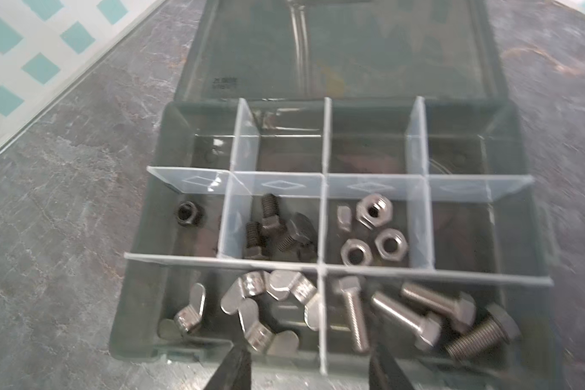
### If the silver screw located at <497, 330> were pushed directly toward the centre of the photo, which way would it move in the image, left or right?
Options: right | left
left

### If the black nut located at <190, 212> were slid sideways to the farther side edge of the photo, which edge would it reach, right or left?
Options: left | right
right

### Suppose the black nut located at <190, 212> is centered in the frame; which way should the camera turn to center the silver screw located at <497, 330> instead, left or right?
Options: left | right
right

### Going from the bottom of the image toward the top, which do you get to later: the black nut located at <190, 212> or the silver screw located at <497, 330>?
Options: the black nut | the silver screw
the black nut

### Turn the image upside down: which of the black nut located at <190, 212> or the silver screw located at <497, 330> would now appear lower?
Options: the black nut | the silver screw
the black nut

